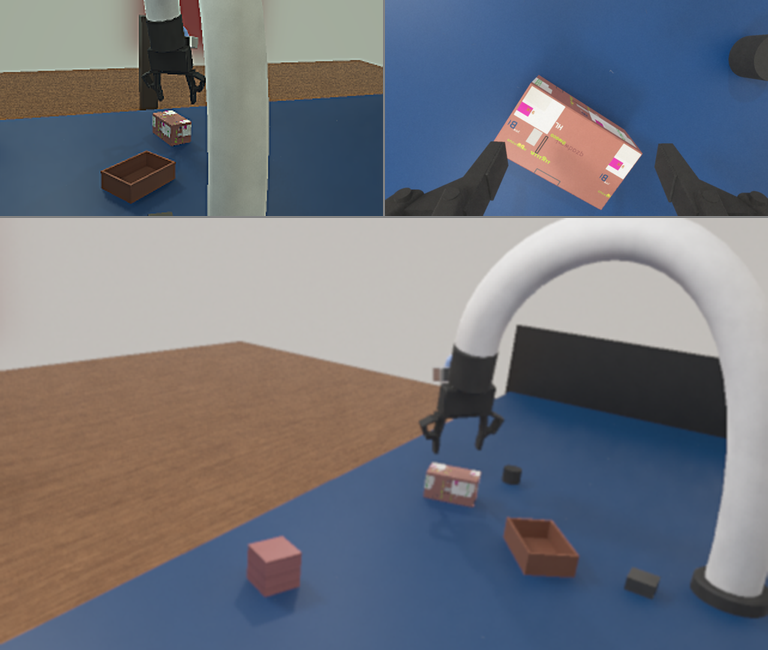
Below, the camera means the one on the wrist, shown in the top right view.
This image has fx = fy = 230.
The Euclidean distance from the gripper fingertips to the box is 0.033 m.
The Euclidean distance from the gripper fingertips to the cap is 0.143 m.
